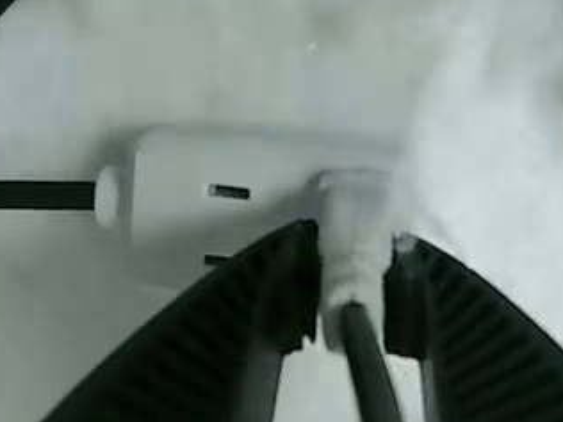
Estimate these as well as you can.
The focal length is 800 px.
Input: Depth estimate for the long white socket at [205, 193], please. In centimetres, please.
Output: 13.3cm
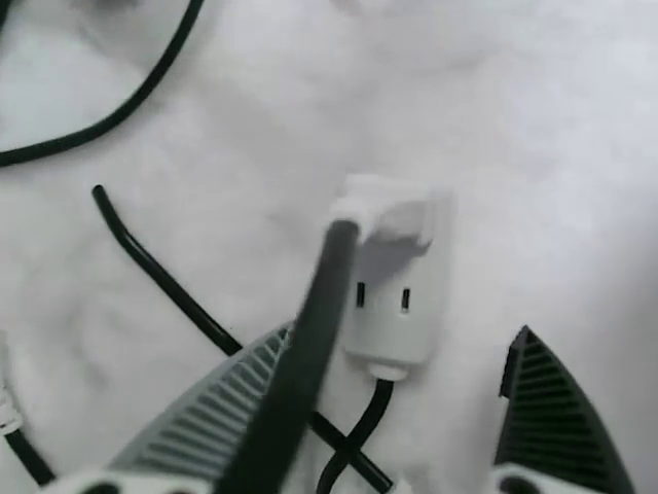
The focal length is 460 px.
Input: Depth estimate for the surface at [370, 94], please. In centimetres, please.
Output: 13.3cm
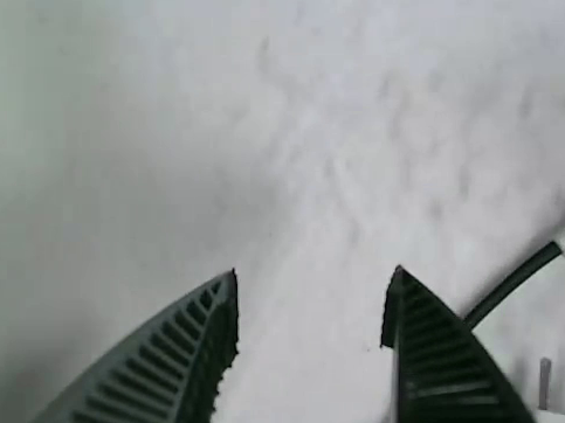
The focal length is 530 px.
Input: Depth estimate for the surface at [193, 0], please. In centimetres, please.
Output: 20.0cm
